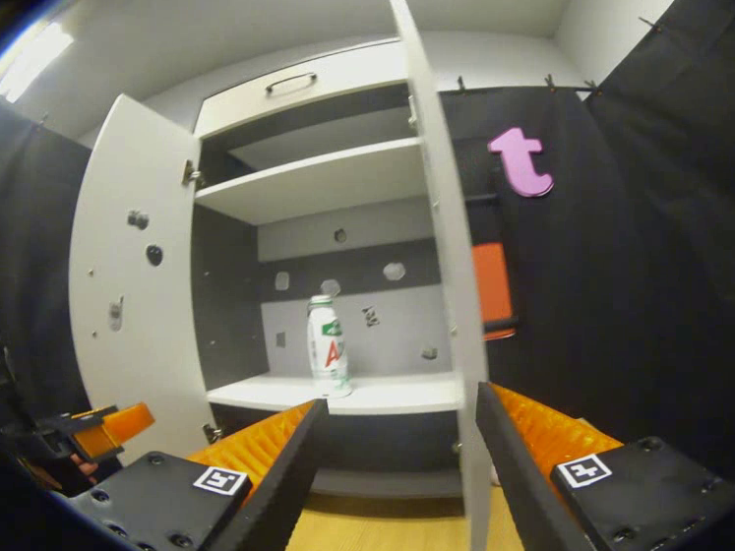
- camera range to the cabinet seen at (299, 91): 51.8 cm
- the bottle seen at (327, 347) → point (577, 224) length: 81.7 cm
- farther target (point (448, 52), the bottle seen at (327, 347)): point (448, 52)
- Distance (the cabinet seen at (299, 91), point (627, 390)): 128.4 cm
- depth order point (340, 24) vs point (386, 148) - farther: point (340, 24)
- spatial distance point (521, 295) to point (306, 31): 233.6 cm
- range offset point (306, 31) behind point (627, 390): 88.2 cm
